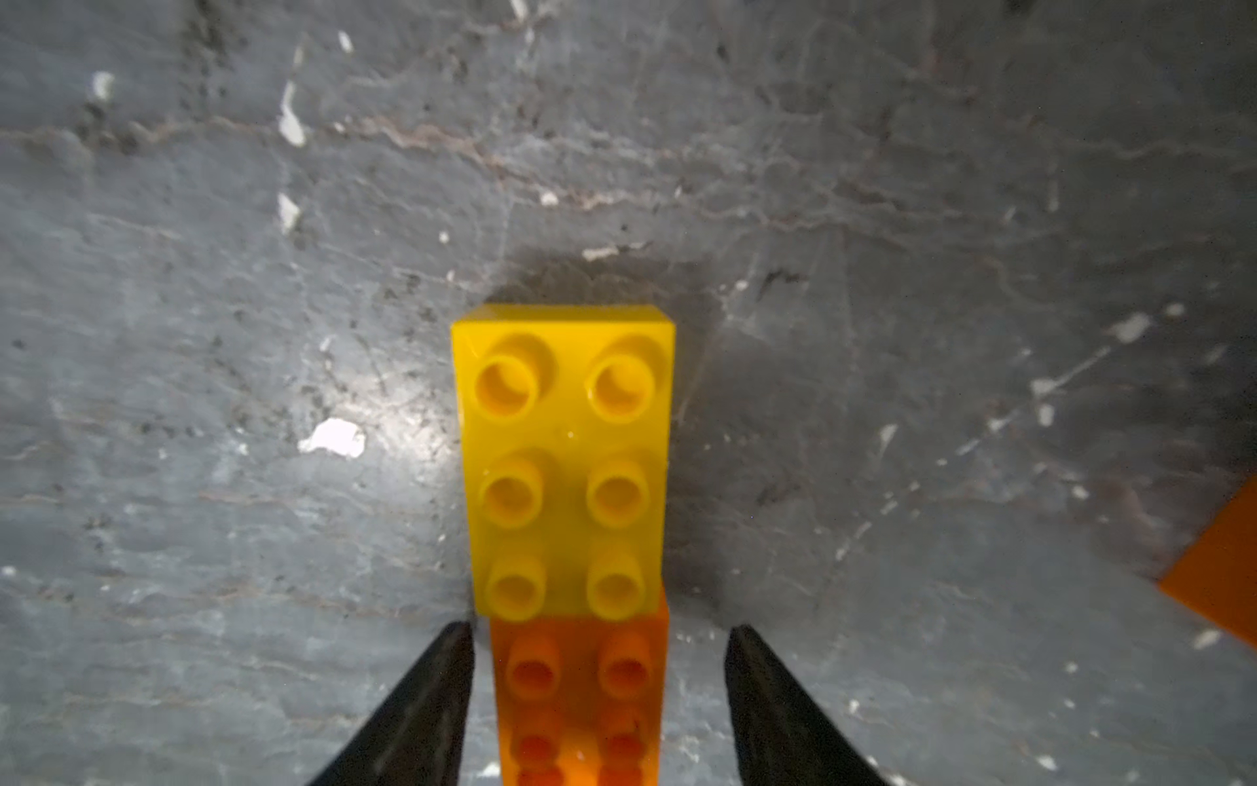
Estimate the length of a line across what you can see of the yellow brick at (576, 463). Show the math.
Physical span ≈ 3.1 cm
Opposite edges: (463, 463), (666, 464)
Span in the image = √((666 − 463)² + (464 − 463)²) = 203 px
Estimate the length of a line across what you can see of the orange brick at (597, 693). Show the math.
Physical span ≈ 3.1 cm
Opposite edges: (496, 701), (663, 689)
Span in the image = √((663 − 496)² + (701 − 689)²) = 167 px
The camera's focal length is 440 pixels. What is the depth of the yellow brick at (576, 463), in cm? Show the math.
Distance = focal length × physical span / span in the image = 440 × 3.1 / 203 = 6.7 cm
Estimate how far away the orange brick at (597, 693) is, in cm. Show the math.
Distance = focal length × physical span / span in the image = 440 × 3.1 / 167 = 8.2 cm
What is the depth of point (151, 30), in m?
0.07
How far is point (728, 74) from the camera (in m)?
0.07
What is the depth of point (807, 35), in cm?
6.9
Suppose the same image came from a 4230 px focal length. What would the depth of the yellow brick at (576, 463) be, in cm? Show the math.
Distance = focal length × physical span / span in the image = 4230 × 3.1 / 203 = 64.6 cm
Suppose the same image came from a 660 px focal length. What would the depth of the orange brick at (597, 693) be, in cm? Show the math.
Distance = focal length × physical span / span in the image = 660 × 3.1 / 167 = 12.3 cm
